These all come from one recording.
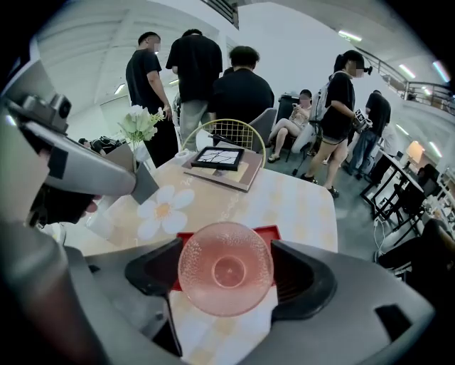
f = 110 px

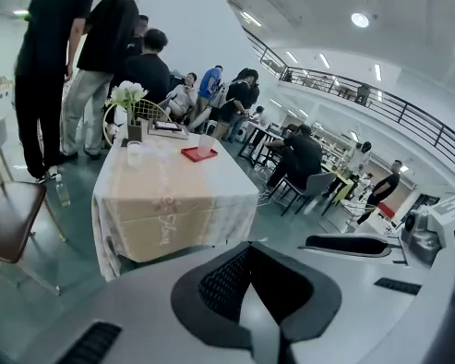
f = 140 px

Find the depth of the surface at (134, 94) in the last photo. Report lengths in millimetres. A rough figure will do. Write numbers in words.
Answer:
four hundred ninety-six millimetres
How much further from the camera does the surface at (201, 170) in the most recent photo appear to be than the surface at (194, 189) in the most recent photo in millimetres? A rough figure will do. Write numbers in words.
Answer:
one hundred fourteen millimetres
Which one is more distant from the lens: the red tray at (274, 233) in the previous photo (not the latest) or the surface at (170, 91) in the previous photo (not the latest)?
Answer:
the surface at (170, 91) in the previous photo (not the latest)
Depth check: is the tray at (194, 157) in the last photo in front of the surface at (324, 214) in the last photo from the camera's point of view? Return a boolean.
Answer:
true
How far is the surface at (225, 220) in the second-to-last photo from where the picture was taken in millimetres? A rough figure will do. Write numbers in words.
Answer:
two hundred twenty-seven millimetres
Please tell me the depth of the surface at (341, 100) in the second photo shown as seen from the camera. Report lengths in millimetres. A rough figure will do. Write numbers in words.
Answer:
three thousand one hundred sixty-one millimetres
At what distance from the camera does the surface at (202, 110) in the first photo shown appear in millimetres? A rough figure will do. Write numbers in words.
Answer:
eight hundred ninety-three millimetres
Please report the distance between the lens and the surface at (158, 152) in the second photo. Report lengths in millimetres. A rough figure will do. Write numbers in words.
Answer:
five hundred ninety-four millimetres
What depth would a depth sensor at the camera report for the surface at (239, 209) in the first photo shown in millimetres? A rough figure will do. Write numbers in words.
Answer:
two hundred forty-five millimetres
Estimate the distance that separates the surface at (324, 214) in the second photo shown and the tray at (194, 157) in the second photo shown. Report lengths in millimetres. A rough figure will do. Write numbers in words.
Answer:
two thousand three hundred sixty-five millimetres
